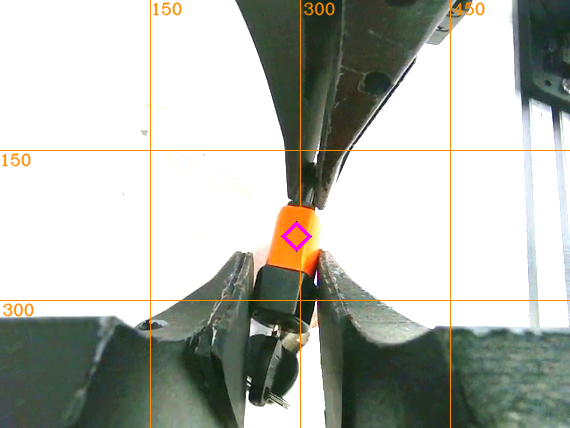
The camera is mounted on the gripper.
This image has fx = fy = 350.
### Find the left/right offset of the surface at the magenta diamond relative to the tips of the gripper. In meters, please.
0.004 m right to line up with the surface at the magenta diamond.

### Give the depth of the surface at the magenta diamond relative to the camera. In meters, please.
0.129 m or so.

